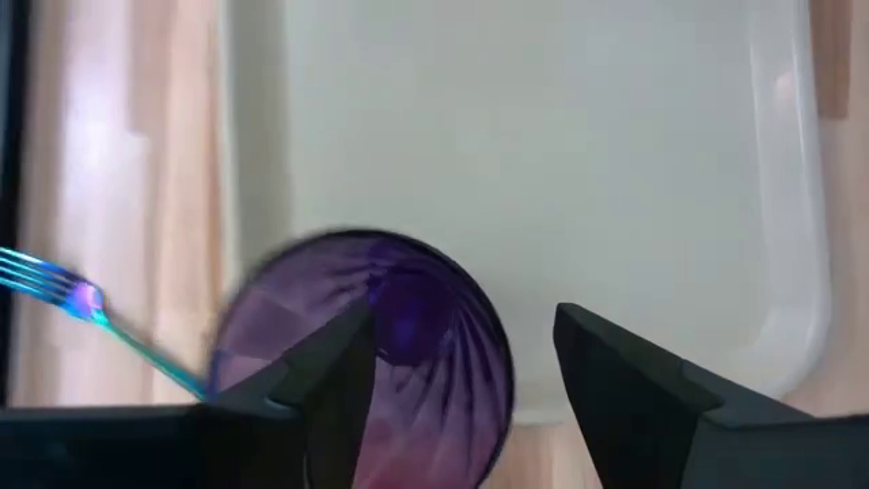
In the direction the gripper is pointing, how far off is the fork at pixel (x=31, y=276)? 16.6 cm.
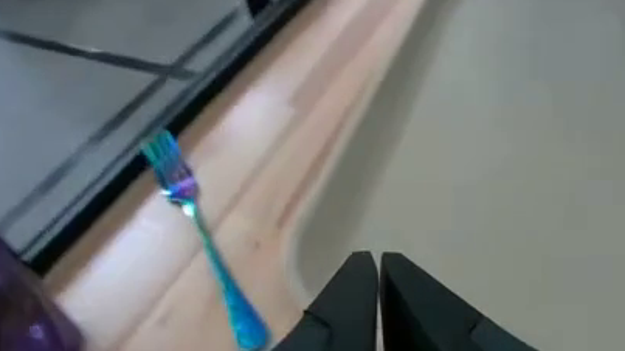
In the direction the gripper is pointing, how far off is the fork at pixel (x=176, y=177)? 27.5 cm.
